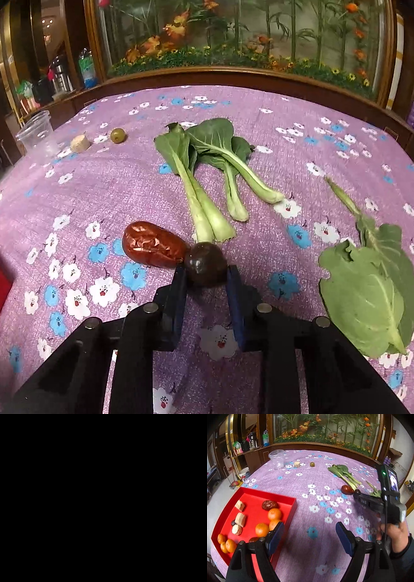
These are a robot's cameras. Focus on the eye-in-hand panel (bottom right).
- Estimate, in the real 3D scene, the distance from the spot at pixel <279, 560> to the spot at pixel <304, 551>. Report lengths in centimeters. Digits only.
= 5.7
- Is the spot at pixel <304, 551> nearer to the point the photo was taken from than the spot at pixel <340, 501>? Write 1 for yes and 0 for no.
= 1
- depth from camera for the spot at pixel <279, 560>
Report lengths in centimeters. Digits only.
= 12.0
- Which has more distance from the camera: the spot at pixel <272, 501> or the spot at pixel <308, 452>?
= spot at pixel <308, 452>
